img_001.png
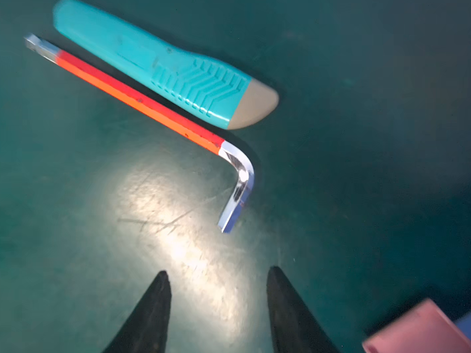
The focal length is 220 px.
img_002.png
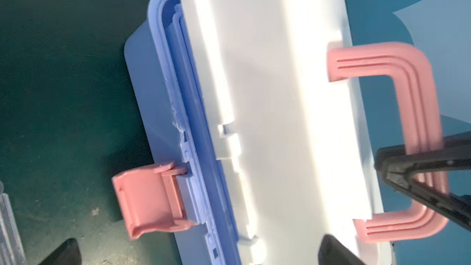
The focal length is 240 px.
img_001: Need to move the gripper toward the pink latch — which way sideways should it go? right
